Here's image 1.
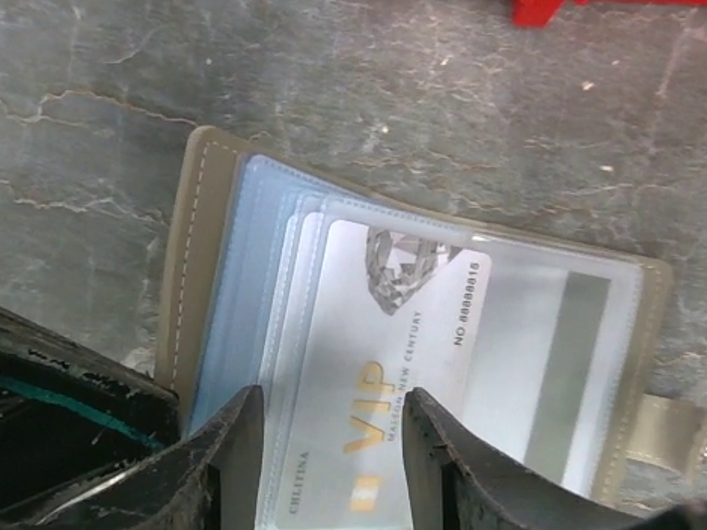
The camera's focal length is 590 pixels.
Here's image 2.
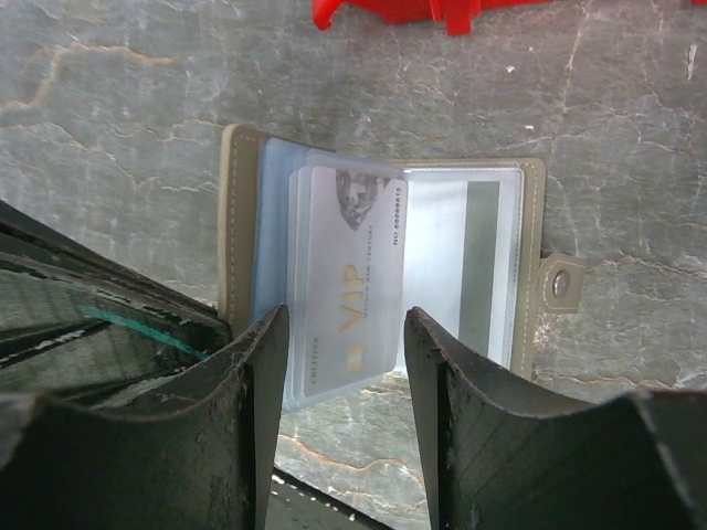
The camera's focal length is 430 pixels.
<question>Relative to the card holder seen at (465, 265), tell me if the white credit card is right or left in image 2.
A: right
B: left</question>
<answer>B</answer>
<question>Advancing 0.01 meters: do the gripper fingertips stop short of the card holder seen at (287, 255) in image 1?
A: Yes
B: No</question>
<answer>A</answer>
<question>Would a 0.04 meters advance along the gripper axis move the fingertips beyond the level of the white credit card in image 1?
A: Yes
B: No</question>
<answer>A</answer>
